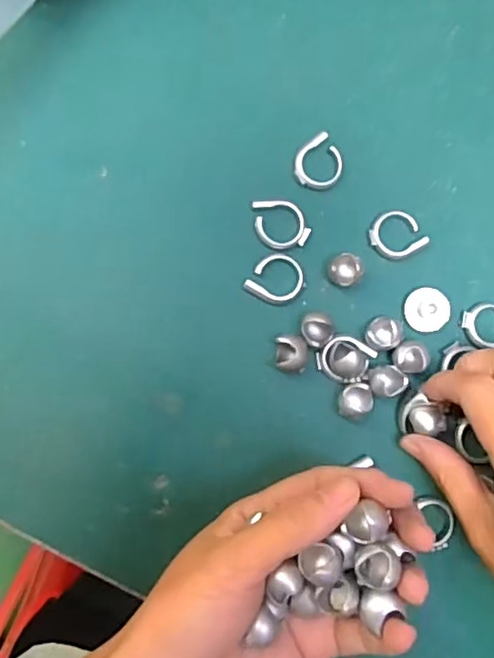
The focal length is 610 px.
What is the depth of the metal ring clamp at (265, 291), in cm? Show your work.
Endpoints: (292, 257), (261, 300)
Physical size ≈ 2.5 cm
Size in pixels = sqrt((292 - 261)^2 + (300 - 257)^2) = 53 px
Depth = focal length * physical size / size in pixels = 610 * 2.5 / 53 = 28.8 cm
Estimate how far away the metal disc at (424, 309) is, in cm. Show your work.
Endpoints: (402, 309), (451, 309)
Physical size ≈ 2.3 cm
Size in pixels = 451 - 402 = 49 px
Depth = focal length * physical size / size in pixels = 610 * 2.3 / 49 = 28.6 cm
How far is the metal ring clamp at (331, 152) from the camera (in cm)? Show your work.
Endpoints: (295, 179), (339, 149)
Physical size ≈ 2.5 cm
Size in pixels = sqrt((339 - 295)^2 + (179 - 149)^2) = 53 px
Depth = focal length * physical size / size in pixels = 610 * 2.5 / 53 = 28.8 cm
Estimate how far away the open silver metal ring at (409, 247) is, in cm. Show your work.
Endpoints: (380, 214), (411, 255)
Physical size ≈ 2.5 cm
Size in pixels = sqrt((411 - 380)^2 + (255 - 214)^2) = 51 px
Depth = focal length * physical size / size in pixels = 610 * 2.5 / 51 = 29.9 cm
